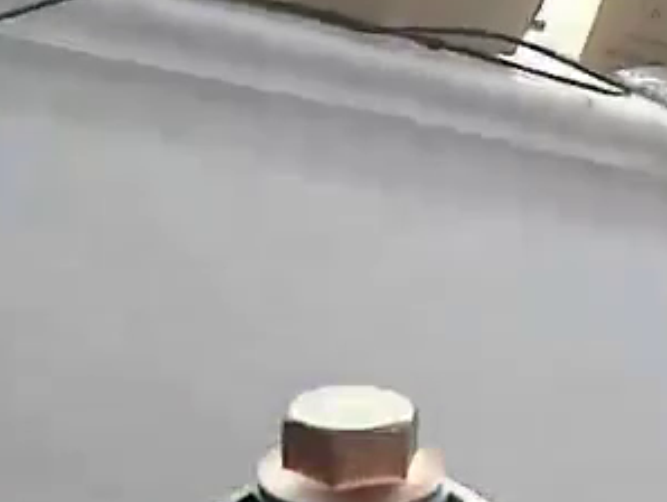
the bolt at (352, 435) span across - 1.5 cm.
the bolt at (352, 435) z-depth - 11.3 cm.
